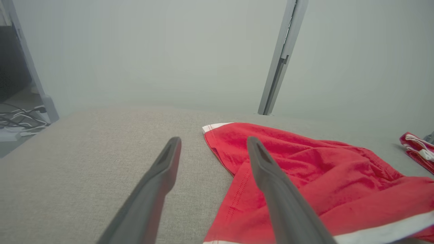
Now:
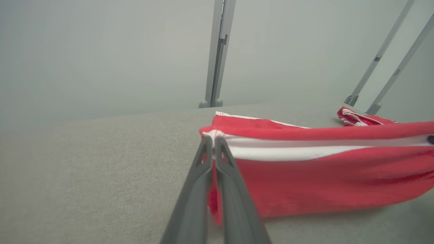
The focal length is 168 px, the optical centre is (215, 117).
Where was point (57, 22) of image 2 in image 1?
[159, 37]
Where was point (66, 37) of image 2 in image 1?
[162, 48]
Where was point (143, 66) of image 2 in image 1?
[211, 76]
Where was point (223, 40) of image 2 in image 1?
[284, 59]
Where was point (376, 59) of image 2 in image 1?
out of view
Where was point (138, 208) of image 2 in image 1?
[198, 162]
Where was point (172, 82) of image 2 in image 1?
[232, 92]
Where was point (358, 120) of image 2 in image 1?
[423, 147]
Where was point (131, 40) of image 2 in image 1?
[207, 54]
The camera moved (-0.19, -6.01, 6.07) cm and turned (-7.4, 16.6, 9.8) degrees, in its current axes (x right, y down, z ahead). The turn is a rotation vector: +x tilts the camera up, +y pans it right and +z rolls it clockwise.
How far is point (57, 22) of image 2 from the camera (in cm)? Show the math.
Same point in image 1: (159, 37)
Lens distortion: too large to triangulate
Depth ~ 41.3 cm
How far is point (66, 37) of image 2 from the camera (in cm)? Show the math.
Same point in image 1: (162, 48)
Lens distortion: too large to triangulate
Depth ~ 43.8 cm
